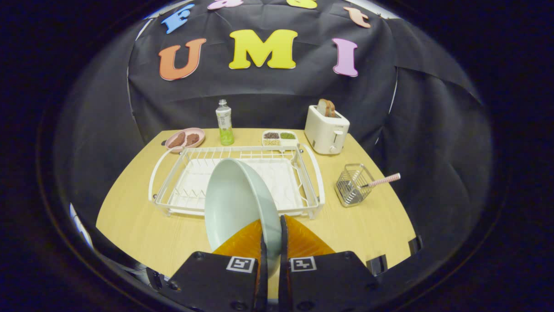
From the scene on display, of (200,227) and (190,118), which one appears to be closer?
(200,227)

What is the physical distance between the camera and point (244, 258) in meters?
0.063

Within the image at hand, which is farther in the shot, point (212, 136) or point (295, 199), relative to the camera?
point (212, 136)

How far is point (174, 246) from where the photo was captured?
0.726 feet

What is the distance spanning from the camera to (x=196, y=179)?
425 millimetres

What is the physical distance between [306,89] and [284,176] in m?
0.582

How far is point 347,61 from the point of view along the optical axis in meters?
0.602

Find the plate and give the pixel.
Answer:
(236, 203)

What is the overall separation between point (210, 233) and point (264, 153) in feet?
1.347

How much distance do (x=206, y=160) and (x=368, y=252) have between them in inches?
24.37

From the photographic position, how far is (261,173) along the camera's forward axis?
1.549 feet

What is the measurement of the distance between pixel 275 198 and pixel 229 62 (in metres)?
0.780

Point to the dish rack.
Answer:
[308, 175]

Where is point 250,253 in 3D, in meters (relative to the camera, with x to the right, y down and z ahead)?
(-0.018, 0.075, 0.076)

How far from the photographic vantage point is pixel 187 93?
671 millimetres

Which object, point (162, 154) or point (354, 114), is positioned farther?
point (354, 114)

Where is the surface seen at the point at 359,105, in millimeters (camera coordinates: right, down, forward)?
(533, -379, 786)

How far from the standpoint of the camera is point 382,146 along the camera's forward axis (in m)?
0.879

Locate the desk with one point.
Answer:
(162, 234)

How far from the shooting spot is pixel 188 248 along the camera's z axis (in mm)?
226
